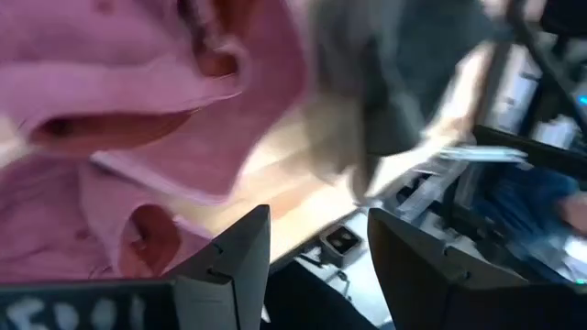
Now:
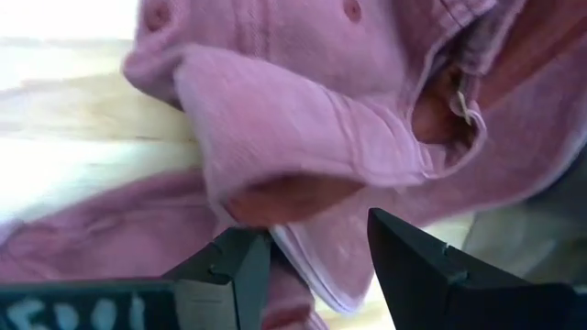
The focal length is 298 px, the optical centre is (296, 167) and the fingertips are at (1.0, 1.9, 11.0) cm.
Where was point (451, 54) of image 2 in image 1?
[184, 17]
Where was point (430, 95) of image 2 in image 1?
[199, 44]
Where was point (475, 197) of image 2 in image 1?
[281, 102]
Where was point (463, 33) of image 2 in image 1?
[180, 2]
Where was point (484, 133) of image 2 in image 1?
[248, 58]
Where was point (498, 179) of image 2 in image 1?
[284, 84]
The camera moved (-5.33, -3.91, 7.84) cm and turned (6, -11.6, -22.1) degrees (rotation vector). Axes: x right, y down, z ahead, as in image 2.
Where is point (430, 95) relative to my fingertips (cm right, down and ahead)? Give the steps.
Same point in image 1: (199, 44)
Lens distortion: small
Corrected for the turn = (199, 44) rotated by (-6, 11.6, 22.1) degrees = (307, 67)
Parallax in x = 307 - 430 = -123 px
Pixels from centre = 307 - 296 = 11 px
Depth = (focal length × move right - pixels from centre × move ahead) / parallax = (298 × (-5.33) - 11 × 7.84) / (-123) = (-1588.34 - 86.24) / (-123) = -1674.58 / (-123) = 13.6 cm
Right of the camera = (x - centre x) × depth / focal length = (430 - 296) × 13.6 / 298 = 6.1 cm
Down from the camera = (y - centre y) × depth / focal length = (95 - 167) × 13.6 / 298 = -3.3 cm
From the fingertips = (right, down, depth) - fingertips = (6.1, -3.3, 13.6) - (1.0, 1.9, 11.0) = (5.1, -5.2, 2.6) cm
Between the fingers? no
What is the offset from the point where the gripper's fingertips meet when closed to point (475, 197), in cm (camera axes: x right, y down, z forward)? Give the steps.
Same point in image 1: (281, 102)
Lens distortion: small
Corrected for the turn = (281, 102) rotated by (-6, 11.6, 22.1) degrees = (360, 143)
Parallax in x = 360 - 475 = -115 px
Pixels from centre = 360 - 296 = 64 px
Depth = (focal length × move right - pixels from centre × move ahead) / parallax = (298 × (-5.33) - 64 × 7.84) / (-115) = (-1588.34 - 501.76) / (-115) = -2090.1 / (-115) = 18.2 cm
Right of the camera ≈ 11.1 cm
Down from the camera ≈ 1.8 cm
From the fingertips = (right, down, depth) - fingertips = (11.1, 1.8, 18.2) - (1.0, 1.9, 11.0) = (10.1, -0.1, 7.2) cm
Between the fingers? no
